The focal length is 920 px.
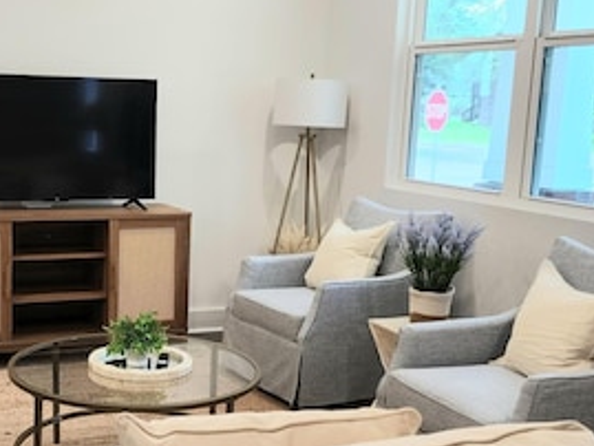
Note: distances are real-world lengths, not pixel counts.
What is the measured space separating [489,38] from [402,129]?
2.46 ft

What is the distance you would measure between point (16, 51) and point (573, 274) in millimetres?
3005

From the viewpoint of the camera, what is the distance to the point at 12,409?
390 centimetres

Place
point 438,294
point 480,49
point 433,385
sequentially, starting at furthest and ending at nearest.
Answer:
point 480,49 → point 438,294 → point 433,385

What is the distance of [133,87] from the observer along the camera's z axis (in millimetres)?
4980

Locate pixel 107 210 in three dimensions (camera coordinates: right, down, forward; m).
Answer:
(-1.02, -0.07, 4.86)

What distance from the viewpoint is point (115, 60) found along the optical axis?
203 inches

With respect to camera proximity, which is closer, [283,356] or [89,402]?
[89,402]

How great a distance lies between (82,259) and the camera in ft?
16.0

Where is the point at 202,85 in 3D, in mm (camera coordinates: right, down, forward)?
(-565, -809, 5445)

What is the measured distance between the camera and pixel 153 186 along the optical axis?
5119mm

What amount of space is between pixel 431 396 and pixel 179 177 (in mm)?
2618

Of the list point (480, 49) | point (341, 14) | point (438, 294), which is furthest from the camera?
point (341, 14)

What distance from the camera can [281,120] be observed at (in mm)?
5438

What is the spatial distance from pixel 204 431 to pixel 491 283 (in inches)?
133

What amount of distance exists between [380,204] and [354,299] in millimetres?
1200

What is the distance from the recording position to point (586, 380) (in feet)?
10.2

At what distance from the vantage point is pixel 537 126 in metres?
4.51

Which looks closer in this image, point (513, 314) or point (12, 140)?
point (513, 314)

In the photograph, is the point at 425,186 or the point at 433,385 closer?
the point at 433,385

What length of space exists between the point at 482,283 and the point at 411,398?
1.49m

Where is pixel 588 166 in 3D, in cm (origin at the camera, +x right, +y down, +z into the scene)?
(125, -24, 430)

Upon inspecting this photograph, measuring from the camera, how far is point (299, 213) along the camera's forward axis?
5841 mm
